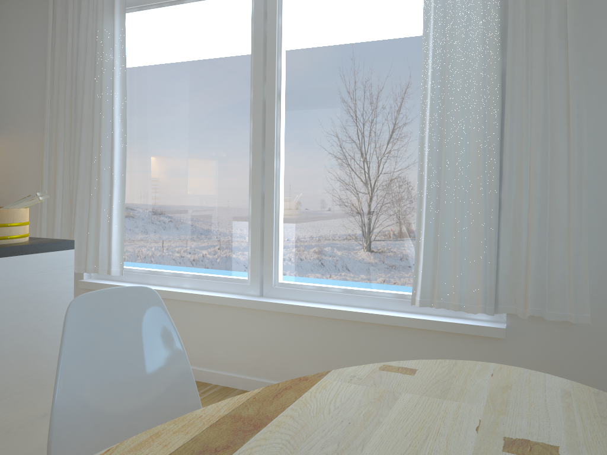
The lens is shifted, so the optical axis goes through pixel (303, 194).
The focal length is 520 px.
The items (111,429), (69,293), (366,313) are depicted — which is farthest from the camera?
(366,313)

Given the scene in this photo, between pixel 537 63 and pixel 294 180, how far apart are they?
1406 millimetres

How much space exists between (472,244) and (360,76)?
1.10 metres

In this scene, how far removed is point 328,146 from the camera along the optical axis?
298cm

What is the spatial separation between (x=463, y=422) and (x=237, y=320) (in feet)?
7.33

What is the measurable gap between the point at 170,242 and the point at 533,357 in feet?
7.30

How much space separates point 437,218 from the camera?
2580 mm

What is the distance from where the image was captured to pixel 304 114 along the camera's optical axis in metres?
3.04

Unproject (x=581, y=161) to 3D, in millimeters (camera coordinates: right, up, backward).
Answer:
(1224, 145, -2313)

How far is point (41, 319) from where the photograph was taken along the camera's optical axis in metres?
2.11

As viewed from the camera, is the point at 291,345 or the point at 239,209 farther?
the point at 239,209

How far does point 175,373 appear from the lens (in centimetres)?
149

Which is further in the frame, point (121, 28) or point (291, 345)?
point (121, 28)

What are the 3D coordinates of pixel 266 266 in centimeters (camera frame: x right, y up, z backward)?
(-22, -43, -310)

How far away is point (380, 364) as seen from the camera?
1.36 m

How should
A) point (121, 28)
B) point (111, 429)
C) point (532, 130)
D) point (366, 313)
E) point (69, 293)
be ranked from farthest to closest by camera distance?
1. point (121, 28)
2. point (366, 313)
3. point (532, 130)
4. point (69, 293)
5. point (111, 429)

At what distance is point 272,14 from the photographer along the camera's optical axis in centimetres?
309

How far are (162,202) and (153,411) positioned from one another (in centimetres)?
216

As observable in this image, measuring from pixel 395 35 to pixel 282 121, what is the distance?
799mm

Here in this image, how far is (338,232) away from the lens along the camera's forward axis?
2953mm

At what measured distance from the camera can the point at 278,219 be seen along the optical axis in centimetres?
309

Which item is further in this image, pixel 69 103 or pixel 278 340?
pixel 69 103

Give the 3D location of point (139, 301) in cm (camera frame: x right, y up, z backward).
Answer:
(-46, -30, -148)
